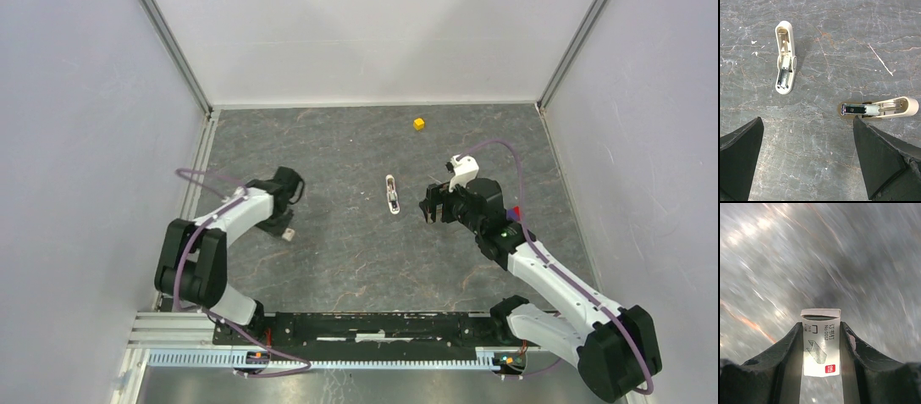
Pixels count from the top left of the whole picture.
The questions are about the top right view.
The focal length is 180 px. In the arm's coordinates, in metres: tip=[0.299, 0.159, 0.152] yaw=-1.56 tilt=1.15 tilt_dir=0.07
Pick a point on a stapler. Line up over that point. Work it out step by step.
Stapler: pixel (785, 58)
Where the gripper would land: (821, 134)
Error right in the image ≈ -0.056 m
Error up in the image ≈ 0.123 m
Image right, in the arm's axes = (cos(yaw), sin(yaw)) = (cos(-1.56), sin(-1.56)) = (0.011, -1.000)
Image up, in the arm's axes = (-sin(yaw), cos(yaw)) = (1.000, 0.011)
Move = error right × image right + error up × image up = -0.056 × (0.011, -1.000) + 0.123 × (1.000, 0.011) = (0.122, 0.057) m
Target = tip + move = (0.299, 0.159) + (0.122, 0.057) = (0.421, 0.216) m
Distance to move = √(0.122² + 0.057²) = 0.135 m
Already lined up (within 0.02 m)? 0.135 ≥ 0.02, so no
